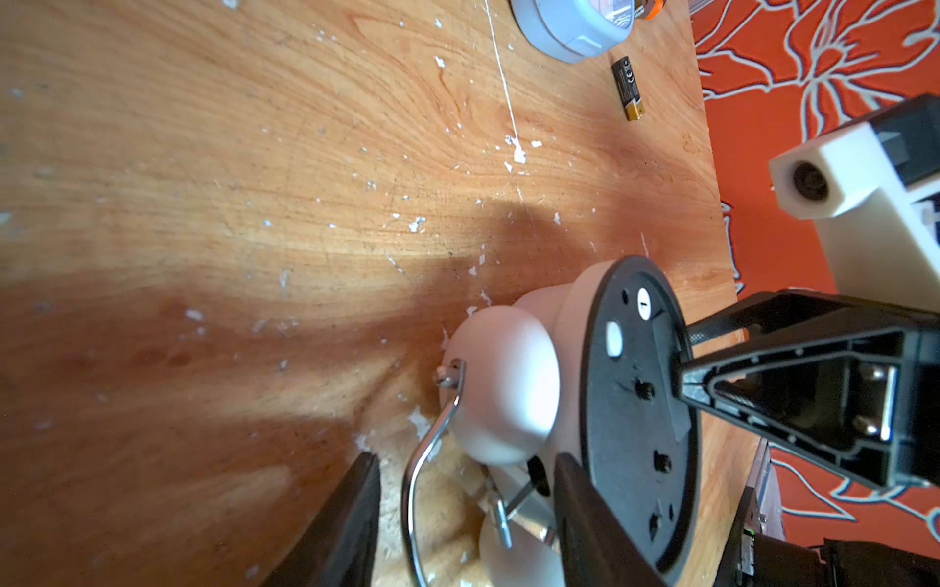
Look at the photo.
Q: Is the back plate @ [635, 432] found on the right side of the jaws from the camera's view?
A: yes
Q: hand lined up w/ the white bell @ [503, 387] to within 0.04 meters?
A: yes
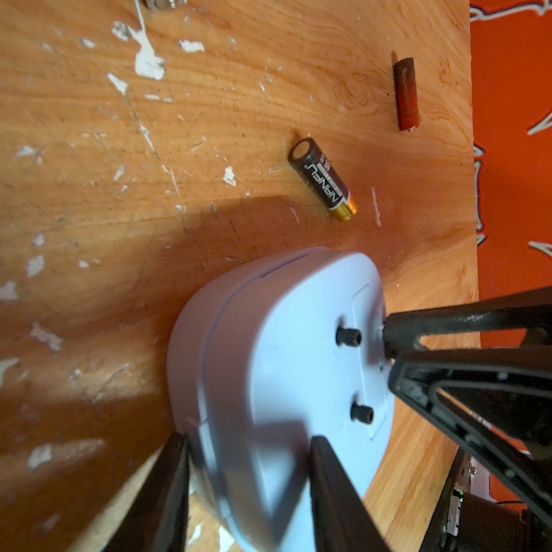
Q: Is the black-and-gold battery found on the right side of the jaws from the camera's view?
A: yes
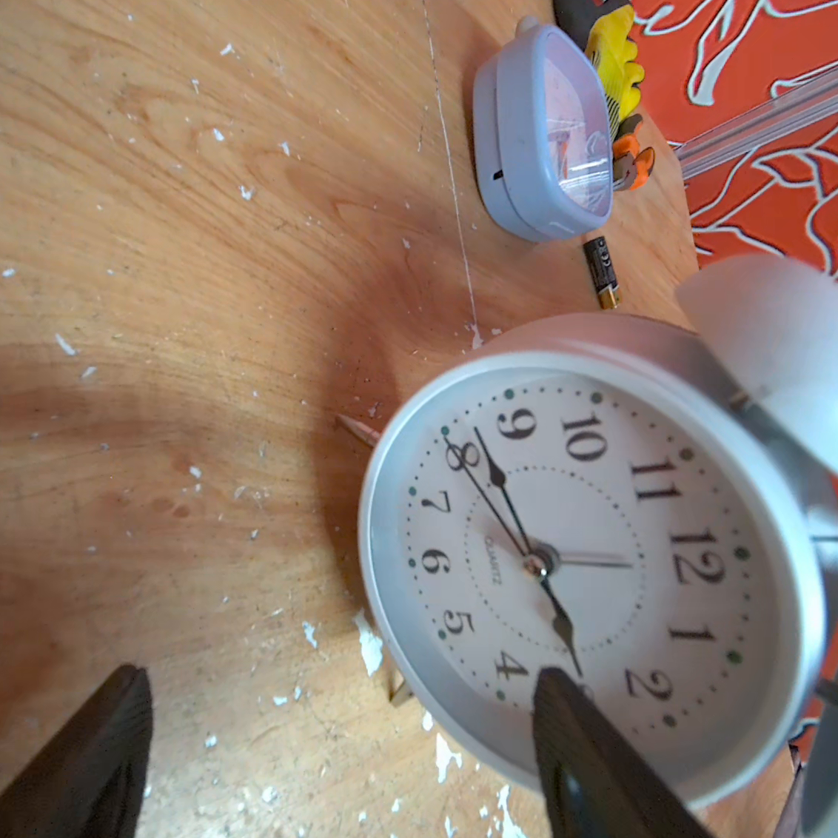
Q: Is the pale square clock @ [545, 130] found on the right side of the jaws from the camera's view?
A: yes
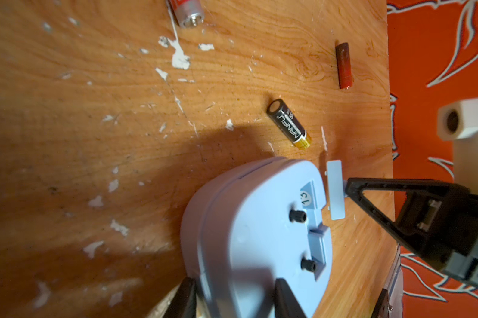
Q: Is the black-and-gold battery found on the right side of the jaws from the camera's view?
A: yes
